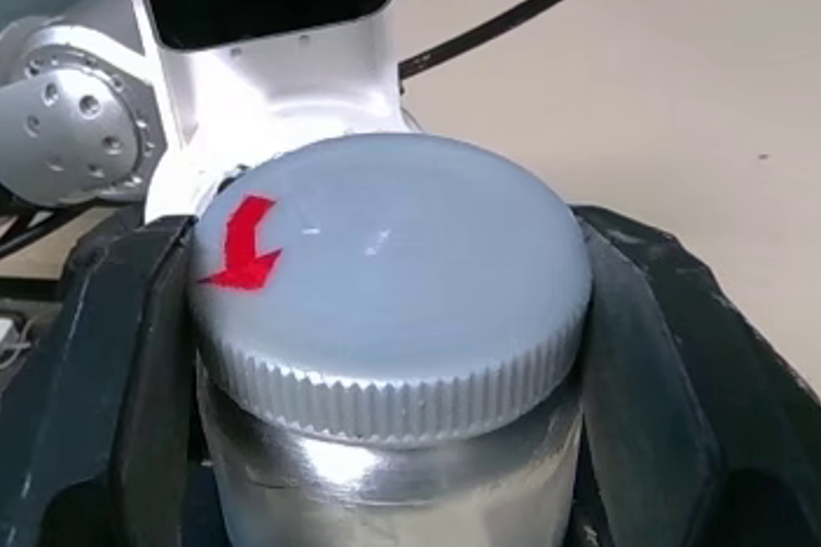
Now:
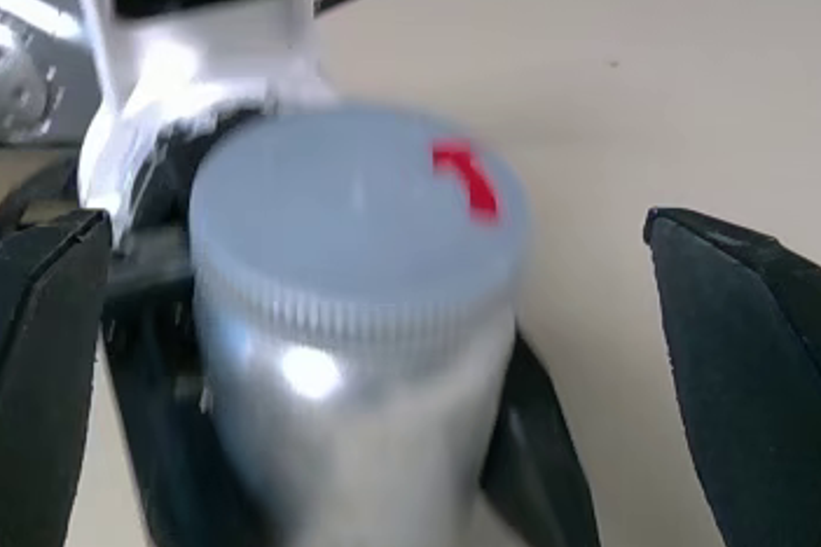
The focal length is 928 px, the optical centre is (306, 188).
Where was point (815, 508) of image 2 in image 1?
on the gripper
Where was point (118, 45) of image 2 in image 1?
moved
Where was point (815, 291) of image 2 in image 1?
on the gripper
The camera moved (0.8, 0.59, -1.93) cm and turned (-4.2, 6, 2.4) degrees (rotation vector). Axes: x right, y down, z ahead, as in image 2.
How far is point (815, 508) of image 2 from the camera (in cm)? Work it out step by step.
Same point in image 1: it moves with the camera, so can't triangulate
Depth by eye ≈ 8.4 cm
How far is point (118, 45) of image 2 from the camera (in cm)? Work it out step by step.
Same point in image 1: it moved, so can't triangulate
Depth by eye ≈ 20.1 cm
